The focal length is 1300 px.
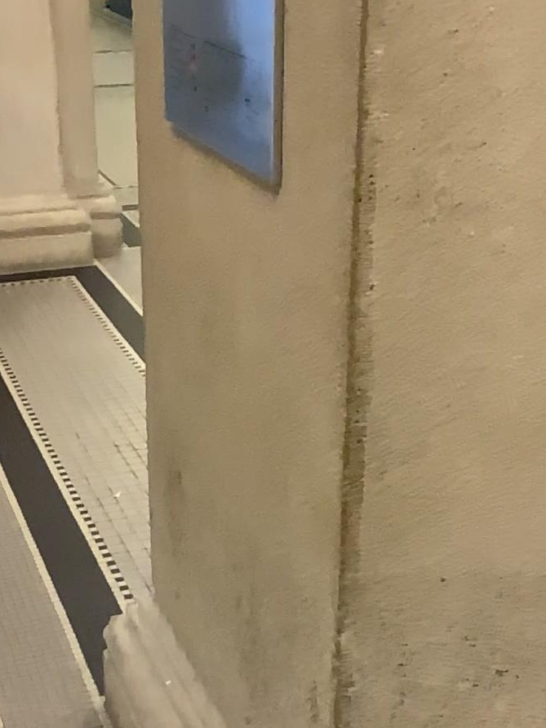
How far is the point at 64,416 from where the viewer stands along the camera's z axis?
383 centimetres

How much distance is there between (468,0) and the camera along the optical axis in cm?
130

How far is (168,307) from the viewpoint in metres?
2.09

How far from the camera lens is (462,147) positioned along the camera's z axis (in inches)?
53.3

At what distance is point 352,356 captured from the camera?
4.70ft

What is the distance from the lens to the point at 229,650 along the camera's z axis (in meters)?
1.94

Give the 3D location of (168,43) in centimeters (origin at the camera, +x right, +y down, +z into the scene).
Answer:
(-15, -46, 191)

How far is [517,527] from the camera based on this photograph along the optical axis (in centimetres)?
156

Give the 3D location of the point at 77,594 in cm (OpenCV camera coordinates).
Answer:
(-45, 52, 292)

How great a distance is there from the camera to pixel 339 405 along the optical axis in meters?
1.46

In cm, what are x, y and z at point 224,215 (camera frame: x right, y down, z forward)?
(-7, -19, 173)

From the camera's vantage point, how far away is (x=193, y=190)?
1862 millimetres
